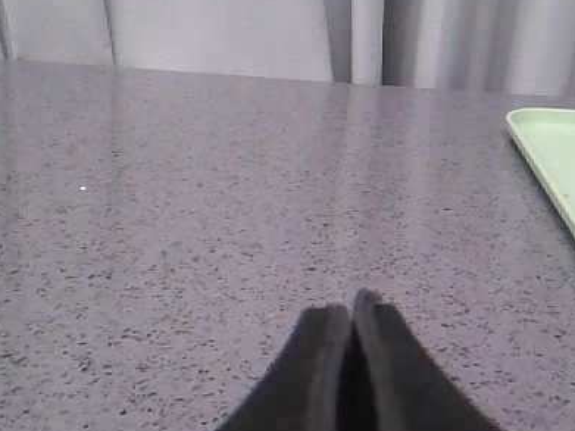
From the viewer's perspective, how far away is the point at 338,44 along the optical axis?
637 millimetres

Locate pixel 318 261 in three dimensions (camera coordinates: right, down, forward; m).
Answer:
(0.014, 0.021, 0.334)

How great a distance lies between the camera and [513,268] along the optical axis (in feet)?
1.080

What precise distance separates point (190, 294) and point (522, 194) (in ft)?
0.698

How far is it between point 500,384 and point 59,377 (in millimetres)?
152

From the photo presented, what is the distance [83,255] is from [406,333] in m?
0.253

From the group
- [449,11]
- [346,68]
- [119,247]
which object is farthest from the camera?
[346,68]

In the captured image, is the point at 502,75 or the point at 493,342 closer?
the point at 493,342

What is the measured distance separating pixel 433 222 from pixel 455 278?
0.060m

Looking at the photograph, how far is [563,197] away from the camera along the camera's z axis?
1.339 feet

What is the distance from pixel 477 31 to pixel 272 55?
185 millimetres

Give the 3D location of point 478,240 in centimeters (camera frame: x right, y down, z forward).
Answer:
(9.6, 1.3, 35.6)

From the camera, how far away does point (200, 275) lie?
31.9cm

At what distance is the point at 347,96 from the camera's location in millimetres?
601

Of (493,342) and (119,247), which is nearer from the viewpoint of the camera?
(493,342)

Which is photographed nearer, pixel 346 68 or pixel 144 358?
pixel 144 358

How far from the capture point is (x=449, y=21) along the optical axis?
2.010ft

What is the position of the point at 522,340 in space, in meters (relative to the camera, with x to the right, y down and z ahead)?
(0.092, 0.049, 0.278)

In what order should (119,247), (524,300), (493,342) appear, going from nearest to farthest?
(493,342)
(524,300)
(119,247)

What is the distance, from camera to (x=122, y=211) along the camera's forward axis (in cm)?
37.9

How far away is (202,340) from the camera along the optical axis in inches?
10.82

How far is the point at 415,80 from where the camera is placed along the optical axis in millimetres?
644

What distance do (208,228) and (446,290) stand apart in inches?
4.82
